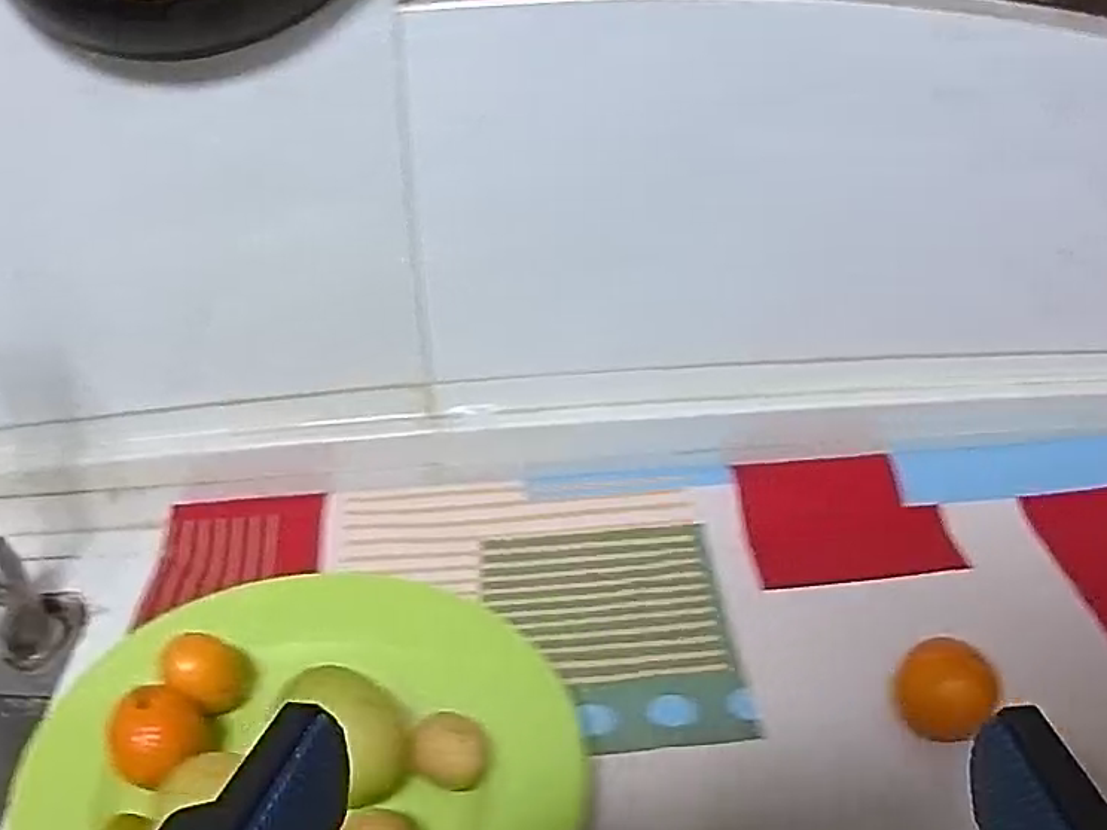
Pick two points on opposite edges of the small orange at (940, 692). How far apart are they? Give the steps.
Actual size ≈ 3.8 cm
Endpoints: (908, 725), (980, 653)
Size in the image = √((980 - 908)² + (725 - 653)²) = 102 px
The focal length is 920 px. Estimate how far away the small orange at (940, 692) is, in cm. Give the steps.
Distance from the camera = focal length × actual size / size in the image = 920 × 3.8 / 102 = 34.3 cm
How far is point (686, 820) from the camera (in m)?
0.30
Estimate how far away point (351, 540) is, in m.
0.42
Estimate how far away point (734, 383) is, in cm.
46.9
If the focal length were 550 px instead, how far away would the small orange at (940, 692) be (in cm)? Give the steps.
Distance from the camera = focal length × actual size / size in the image = 550 × 3.8 / 102 = 20.5 cm
